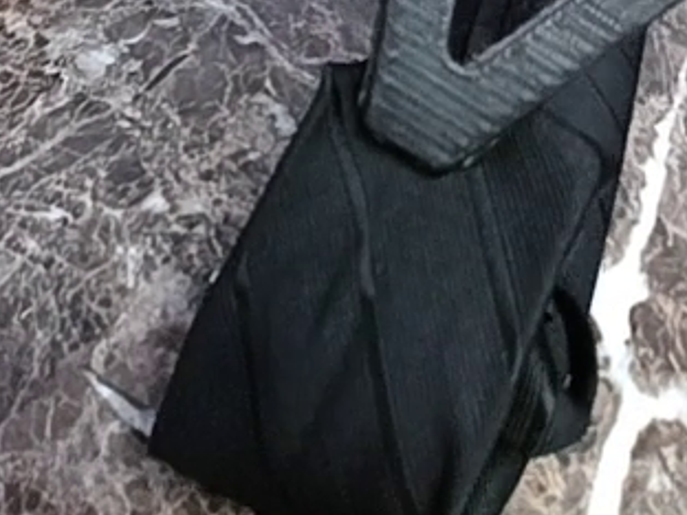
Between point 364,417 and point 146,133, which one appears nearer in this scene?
point 364,417

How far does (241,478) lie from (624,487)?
65mm

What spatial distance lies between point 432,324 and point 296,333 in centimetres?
1.7

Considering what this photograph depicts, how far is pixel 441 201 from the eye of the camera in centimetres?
10.3

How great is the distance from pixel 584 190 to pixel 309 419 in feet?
0.162

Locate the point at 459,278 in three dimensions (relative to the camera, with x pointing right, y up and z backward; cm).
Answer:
(1.5, -0.3, -9.7)

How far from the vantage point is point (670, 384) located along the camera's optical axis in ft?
0.439

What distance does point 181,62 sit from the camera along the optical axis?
179mm

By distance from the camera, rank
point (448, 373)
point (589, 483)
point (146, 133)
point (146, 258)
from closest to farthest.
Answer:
point (448, 373)
point (589, 483)
point (146, 258)
point (146, 133)

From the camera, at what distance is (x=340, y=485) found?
3.67 inches

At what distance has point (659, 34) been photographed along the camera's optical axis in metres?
0.213

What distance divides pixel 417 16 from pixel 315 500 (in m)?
0.066

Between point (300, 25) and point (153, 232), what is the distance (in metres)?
0.080

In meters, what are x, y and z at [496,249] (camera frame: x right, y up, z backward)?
(0.020, 0.001, -0.099)

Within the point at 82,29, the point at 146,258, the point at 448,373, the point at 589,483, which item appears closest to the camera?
the point at 448,373

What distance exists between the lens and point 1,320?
129 millimetres

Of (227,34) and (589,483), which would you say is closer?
(589,483)

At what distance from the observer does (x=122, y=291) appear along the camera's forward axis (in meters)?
0.136

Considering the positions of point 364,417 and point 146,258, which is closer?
point 364,417

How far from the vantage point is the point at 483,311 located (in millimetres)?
95

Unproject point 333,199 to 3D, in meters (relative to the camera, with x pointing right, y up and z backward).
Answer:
(-0.001, 0.008, -0.103)

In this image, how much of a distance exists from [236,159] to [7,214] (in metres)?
0.050

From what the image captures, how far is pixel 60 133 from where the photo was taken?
16.0 centimetres
